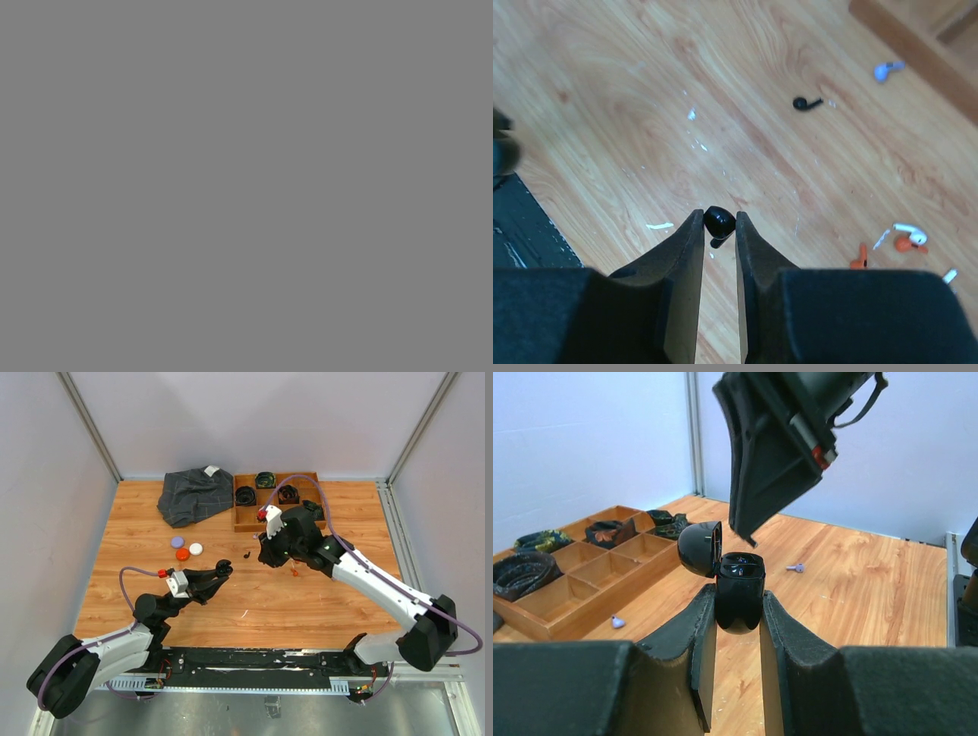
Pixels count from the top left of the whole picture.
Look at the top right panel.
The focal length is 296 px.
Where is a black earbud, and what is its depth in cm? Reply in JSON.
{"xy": [719, 221], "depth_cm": 13.9}
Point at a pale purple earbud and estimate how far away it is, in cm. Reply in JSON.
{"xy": [887, 70], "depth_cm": 30.7}
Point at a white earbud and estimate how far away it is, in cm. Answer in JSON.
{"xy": [908, 227], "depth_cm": 30.5}
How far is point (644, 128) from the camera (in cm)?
35.8
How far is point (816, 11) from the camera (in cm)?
33.0
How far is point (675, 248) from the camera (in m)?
0.094
